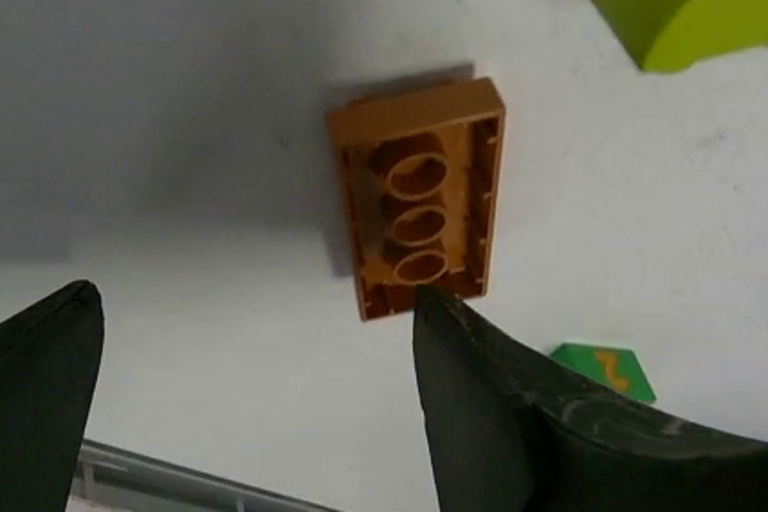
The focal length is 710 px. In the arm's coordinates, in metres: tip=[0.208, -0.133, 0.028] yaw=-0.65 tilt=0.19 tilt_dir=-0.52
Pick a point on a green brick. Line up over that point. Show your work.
Green brick: pixel (604, 365)
Going straight down, the gripper lands at: (241, 227)
Gap right in the picture ≈ 0.117 m
Gap up in the picture ≈ -0.086 m
Picture right, in the arm's axes = (cos(yaw), sin(yaw)) = (cos(-0.65), sin(-0.65)) = (0.796, -0.605)
Picture up, in the arm's axes = (-sin(yaw), cos(yaw)) = (0.605, 0.796)
Move = gap right × picture right + gap up × picture up = 0.117 × (0.796, -0.605) + (-0.086) × (0.605, 0.796) = (0.041, -0.139) m
Target = tip + move = (0.208, -0.133) + (0.041, -0.139) = (0.249, -0.272) m
Length of the move = √(0.041² + (-0.139)²) = 0.145 m
Lined up to begin with (within 0.02 m)? 0.145 ≥ 0.02, so no
